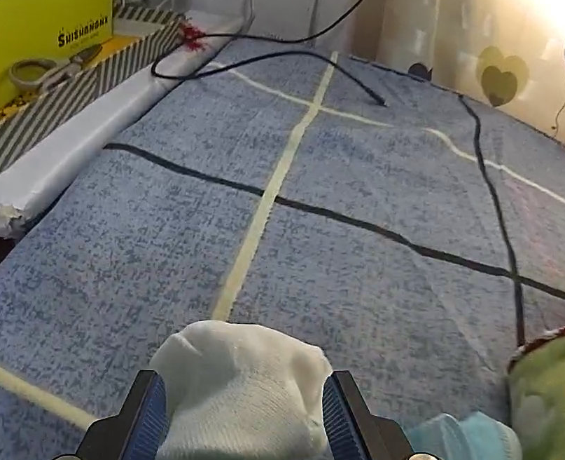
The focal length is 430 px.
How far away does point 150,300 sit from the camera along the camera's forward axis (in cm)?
18.2

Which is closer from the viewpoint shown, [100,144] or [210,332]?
[210,332]

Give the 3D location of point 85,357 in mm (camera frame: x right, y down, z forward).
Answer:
(-79, 50, 154)

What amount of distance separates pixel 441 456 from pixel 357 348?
70 millimetres

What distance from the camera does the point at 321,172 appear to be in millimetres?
282

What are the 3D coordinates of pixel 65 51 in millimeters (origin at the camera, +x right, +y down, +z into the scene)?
(-199, -175, 347)

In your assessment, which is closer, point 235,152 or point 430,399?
point 430,399

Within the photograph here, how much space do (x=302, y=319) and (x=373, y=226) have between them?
0.086 metres

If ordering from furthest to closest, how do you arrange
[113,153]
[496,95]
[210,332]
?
1. [496,95]
2. [113,153]
3. [210,332]

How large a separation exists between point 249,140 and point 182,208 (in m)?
0.085

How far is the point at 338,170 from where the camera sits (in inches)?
11.36

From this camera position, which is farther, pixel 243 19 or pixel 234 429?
pixel 243 19

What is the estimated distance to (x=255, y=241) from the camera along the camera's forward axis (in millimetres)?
223

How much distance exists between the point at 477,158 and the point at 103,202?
12.43 inches

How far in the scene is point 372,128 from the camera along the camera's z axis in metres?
0.348

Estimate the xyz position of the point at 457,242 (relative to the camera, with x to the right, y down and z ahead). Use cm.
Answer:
(11.2, 0.6, 26.0)

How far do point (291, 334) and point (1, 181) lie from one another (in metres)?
0.201

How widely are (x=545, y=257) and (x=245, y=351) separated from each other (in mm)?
257

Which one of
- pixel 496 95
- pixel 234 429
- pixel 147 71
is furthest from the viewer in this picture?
pixel 496 95

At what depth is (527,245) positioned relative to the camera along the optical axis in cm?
28.0

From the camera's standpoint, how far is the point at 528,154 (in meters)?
0.410

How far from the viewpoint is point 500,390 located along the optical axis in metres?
0.184

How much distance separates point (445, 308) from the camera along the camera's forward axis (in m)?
0.216
